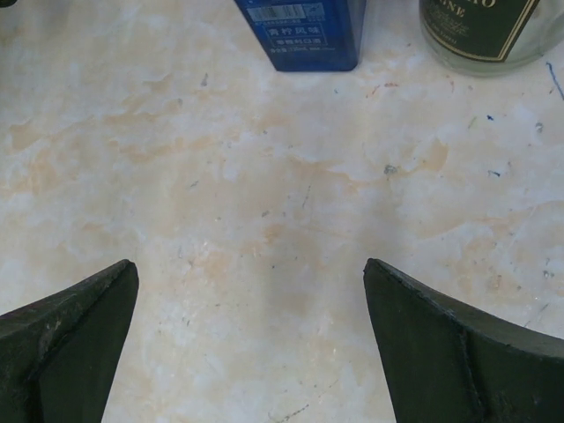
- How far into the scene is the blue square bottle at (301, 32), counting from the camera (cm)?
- It's roughly 21.7 cm from the lens.
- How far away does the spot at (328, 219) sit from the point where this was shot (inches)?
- Approximately 9.9 in.
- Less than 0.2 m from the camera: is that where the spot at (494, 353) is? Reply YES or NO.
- YES
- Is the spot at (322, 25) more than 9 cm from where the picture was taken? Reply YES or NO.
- YES
